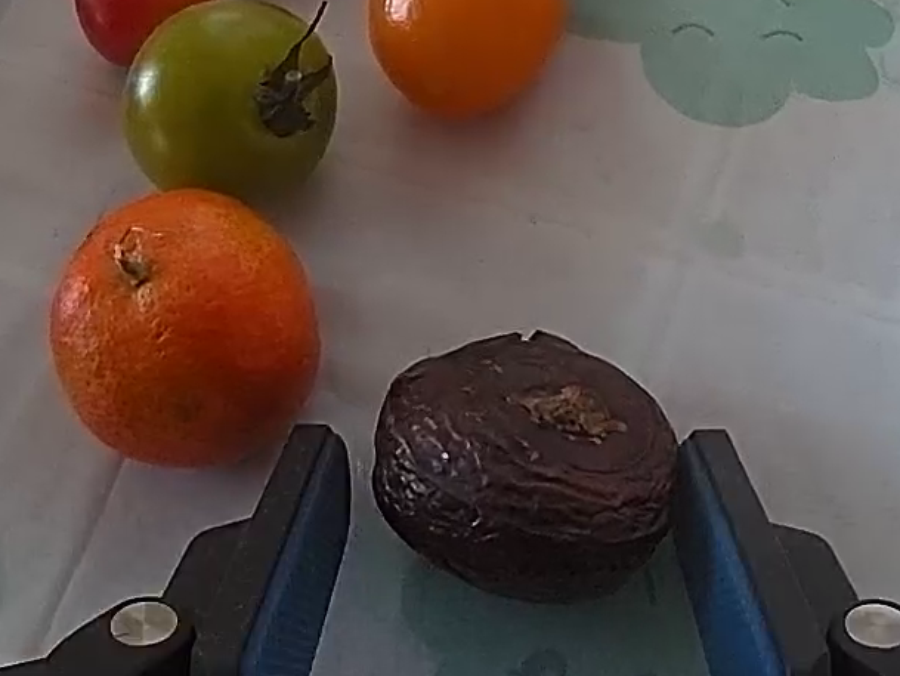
> Can you estimate how wide the dark wrinkled passion fruit actually is?
4 centimeters
> What's the depth to the dark wrinkled passion fruit?
10 centimeters
> Range to the orange?
11 centimeters
> Measure the straight-line distance from the dark wrinkled passion fruit located at (526, 485) to the orange located at (183, 326).
5 centimeters
